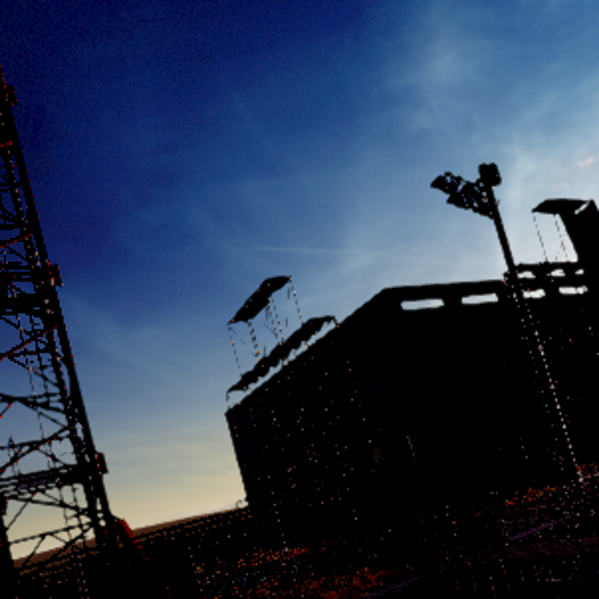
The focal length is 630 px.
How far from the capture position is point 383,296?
107 ft

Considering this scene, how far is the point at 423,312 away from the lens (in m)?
37.9

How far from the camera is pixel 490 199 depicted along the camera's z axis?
20.7 m

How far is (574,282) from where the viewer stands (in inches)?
1411
